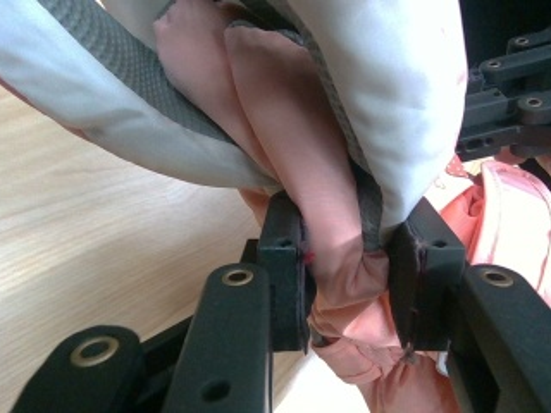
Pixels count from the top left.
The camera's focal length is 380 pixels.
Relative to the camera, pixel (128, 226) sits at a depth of 21 cm.
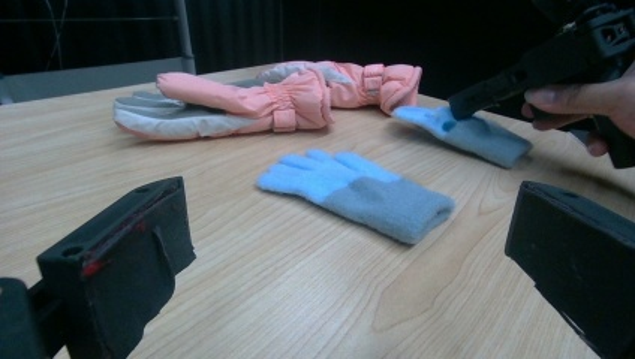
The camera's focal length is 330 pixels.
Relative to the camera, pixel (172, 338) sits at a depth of 14 cm.
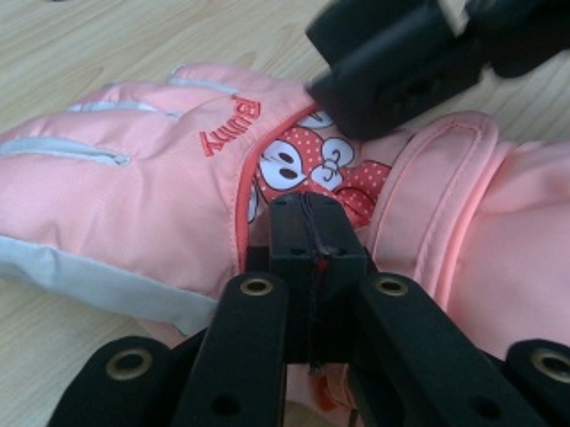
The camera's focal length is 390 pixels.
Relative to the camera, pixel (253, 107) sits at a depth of 11 cm.
